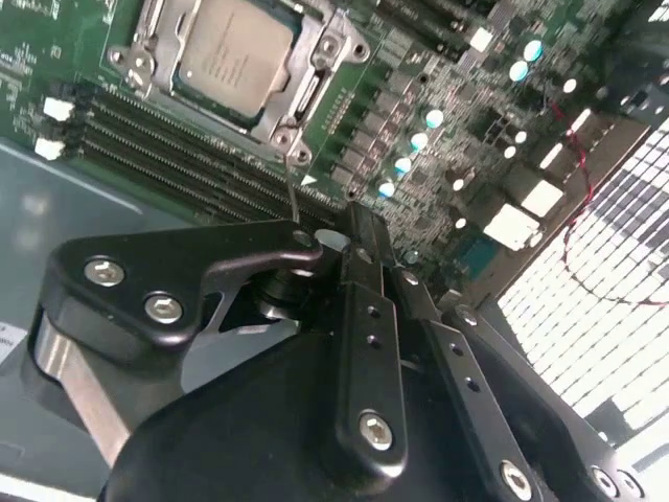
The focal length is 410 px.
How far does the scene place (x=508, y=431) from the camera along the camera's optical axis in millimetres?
74

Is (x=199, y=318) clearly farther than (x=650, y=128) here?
No

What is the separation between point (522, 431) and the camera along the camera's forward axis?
0.305 ft

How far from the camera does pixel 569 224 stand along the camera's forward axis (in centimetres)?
19.0

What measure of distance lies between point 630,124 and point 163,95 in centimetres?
21.3

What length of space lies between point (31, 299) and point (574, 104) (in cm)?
33.1

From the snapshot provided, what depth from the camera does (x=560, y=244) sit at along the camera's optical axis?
189mm

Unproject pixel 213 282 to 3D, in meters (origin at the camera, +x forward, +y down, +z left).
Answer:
(0.086, 0.007, 0.025)

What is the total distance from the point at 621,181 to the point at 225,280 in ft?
0.563

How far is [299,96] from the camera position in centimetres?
19.3

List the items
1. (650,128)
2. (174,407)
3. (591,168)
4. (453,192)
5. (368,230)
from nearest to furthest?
(174,407) < (368,230) < (650,128) < (591,168) < (453,192)

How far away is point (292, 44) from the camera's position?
0.181m

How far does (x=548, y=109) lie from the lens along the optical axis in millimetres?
185

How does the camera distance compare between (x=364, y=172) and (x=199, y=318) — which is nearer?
(x=199, y=318)

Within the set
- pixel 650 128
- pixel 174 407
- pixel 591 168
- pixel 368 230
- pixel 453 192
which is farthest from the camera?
pixel 453 192

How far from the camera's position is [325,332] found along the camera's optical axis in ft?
0.303

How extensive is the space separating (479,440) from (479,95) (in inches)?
6.89

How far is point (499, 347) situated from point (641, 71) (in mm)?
154

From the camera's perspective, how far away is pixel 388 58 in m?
0.191

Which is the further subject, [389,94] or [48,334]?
[389,94]

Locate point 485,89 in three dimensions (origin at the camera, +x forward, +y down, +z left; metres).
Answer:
(0.197, -0.076, -0.073)

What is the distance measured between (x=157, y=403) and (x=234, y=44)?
0.163 meters

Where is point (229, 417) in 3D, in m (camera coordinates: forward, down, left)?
(0.062, 0.026, 0.016)
